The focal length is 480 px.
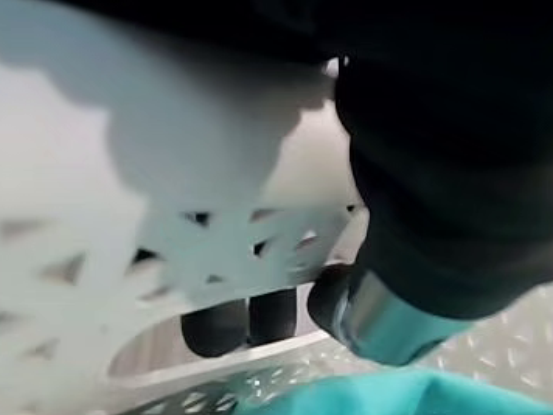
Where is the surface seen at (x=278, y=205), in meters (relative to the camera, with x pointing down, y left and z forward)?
(0.000, 0.000, 0.087)

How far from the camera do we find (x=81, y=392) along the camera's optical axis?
0.088 m

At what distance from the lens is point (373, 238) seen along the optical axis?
8.8cm

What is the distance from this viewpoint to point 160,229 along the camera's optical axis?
0.073 metres

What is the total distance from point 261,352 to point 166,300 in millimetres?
53

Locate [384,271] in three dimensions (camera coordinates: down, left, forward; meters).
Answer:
(0.012, -0.020, 0.091)

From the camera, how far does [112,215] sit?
0.217 ft

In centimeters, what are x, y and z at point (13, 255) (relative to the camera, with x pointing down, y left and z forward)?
(0.6, 3.4, 6.0)

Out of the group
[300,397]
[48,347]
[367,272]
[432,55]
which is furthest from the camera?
[300,397]

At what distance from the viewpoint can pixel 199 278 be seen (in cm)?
8.7

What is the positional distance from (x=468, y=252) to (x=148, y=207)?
0.048m

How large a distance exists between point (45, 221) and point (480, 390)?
5.41 inches

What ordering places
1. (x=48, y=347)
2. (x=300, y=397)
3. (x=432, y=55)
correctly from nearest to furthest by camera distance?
(x=432, y=55) < (x=48, y=347) < (x=300, y=397)

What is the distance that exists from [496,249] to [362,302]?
0.119 feet

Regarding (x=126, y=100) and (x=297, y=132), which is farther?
(x=297, y=132)

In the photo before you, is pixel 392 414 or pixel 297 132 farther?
pixel 392 414

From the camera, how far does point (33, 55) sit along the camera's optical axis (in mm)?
50

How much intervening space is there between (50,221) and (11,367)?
0.029 m

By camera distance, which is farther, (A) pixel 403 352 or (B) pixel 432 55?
(A) pixel 403 352

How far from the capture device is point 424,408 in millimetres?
140

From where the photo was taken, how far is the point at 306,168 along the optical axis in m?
0.086

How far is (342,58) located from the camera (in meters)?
0.069

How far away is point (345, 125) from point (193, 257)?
0.108 ft
